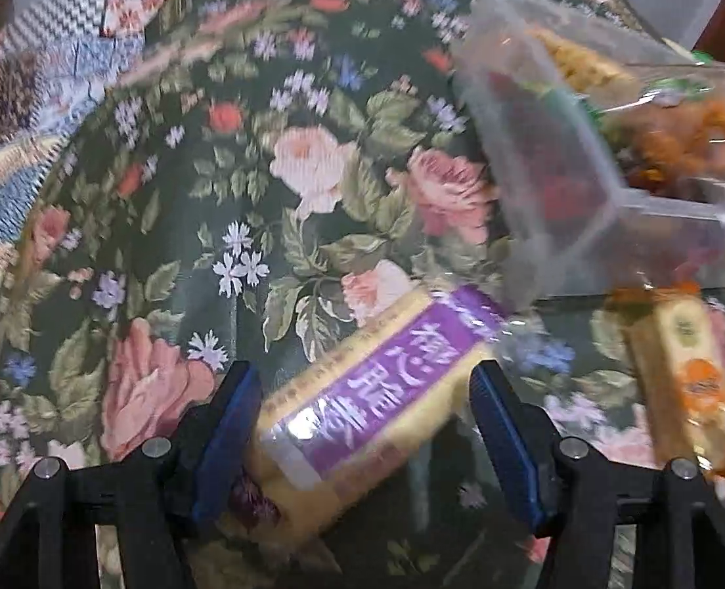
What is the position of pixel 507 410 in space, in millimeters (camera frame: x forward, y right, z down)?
(90, 35, 28)

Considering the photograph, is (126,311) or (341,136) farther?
(341,136)

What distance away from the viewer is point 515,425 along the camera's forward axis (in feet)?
0.28

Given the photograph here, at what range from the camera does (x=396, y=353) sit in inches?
5.13

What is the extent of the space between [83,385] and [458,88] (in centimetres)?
25.4

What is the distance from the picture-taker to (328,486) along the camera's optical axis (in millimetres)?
109

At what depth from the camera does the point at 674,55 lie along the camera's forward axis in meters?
0.17

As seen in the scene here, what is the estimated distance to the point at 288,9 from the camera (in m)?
0.21

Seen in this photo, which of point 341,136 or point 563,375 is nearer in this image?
point 563,375

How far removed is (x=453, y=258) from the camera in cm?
17.4

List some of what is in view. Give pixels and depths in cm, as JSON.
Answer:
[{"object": "purple label", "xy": [366, 417], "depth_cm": 12.0}, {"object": "floral bedspread", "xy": [249, 207], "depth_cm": 15.5}]

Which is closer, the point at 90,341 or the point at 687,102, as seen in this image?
the point at 687,102

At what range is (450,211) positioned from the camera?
18.3 centimetres

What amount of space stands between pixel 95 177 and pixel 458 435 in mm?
227

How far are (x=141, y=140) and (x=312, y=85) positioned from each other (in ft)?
0.31

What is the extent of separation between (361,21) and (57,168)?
0.749 feet

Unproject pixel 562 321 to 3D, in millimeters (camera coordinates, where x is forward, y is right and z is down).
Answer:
(158, 86, 13)

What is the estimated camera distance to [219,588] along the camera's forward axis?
0.10m
